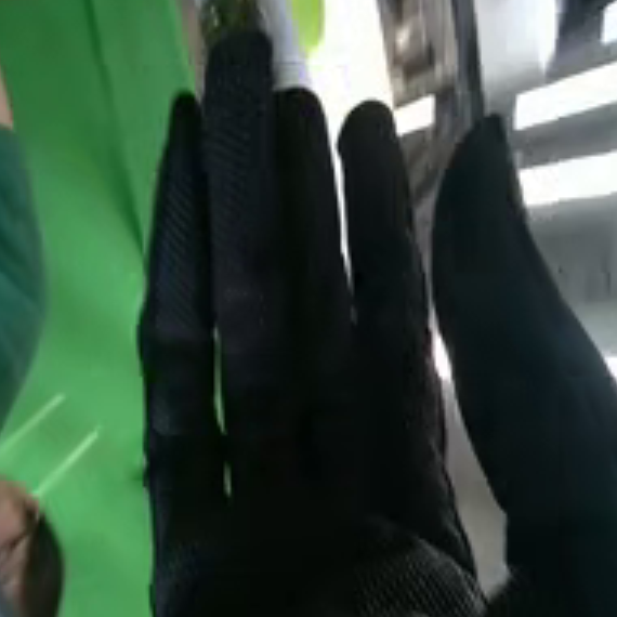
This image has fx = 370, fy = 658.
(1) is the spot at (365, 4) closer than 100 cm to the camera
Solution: nope
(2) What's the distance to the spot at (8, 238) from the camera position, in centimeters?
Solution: 63.2 cm
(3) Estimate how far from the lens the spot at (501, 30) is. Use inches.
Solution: 133.8 in
